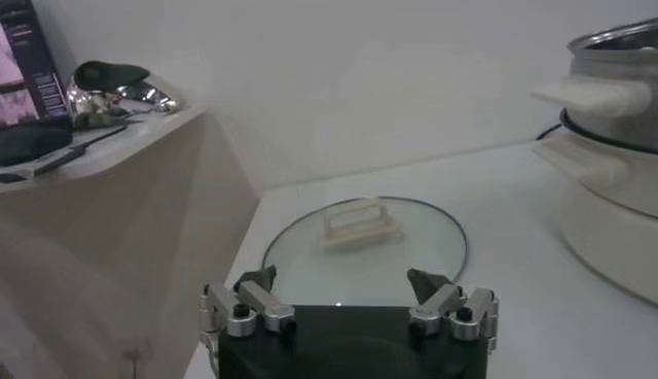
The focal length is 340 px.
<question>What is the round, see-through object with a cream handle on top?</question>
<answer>A glass lid</answer>
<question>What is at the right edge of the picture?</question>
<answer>It is a stack of pots with pale handles.</answer>
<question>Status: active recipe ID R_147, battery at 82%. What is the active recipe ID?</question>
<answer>R_147</answer>
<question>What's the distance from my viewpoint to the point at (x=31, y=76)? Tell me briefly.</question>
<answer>24.3 in, roughly.</answer>
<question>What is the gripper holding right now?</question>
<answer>The gripper isn't holding anything; its jaws are open and empty.</answer>
